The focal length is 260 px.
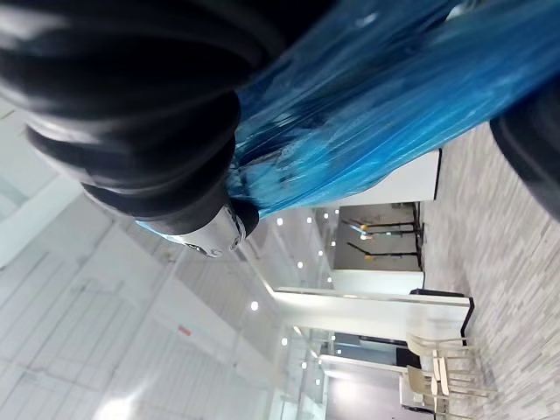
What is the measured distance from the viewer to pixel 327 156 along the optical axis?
9.3 cm

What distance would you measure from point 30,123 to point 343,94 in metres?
0.114

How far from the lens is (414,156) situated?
0.105 meters

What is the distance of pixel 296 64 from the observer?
97mm

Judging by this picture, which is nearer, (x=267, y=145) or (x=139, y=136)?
(x=139, y=136)

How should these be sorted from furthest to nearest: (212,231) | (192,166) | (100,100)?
(212,231) → (192,166) → (100,100)

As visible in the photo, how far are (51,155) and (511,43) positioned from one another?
162 millimetres

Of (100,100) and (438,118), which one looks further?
(438,118)

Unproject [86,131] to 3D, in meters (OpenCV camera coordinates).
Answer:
(-0.052, -0.025, 0.074)

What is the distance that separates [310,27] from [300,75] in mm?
33

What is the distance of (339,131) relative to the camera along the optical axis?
0.088 meters

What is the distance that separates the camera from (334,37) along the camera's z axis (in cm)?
8.3

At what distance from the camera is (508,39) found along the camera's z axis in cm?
6.9

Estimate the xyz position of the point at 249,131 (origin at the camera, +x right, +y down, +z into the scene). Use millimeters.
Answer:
(-8, -30, 90)

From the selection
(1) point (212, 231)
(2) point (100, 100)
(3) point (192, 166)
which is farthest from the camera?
(1) point (212, 231)

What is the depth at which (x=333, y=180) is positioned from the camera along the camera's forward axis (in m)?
0.099

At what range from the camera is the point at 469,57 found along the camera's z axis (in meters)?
0.072

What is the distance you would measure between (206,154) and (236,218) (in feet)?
0.296

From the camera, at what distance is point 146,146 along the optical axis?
0.074m

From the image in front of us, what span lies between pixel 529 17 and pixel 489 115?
1.04 inches

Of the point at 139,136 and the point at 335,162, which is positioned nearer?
the point at 139,136

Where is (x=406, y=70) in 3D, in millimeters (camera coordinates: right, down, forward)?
(38, -42, 75)

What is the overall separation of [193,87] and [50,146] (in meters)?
0.077
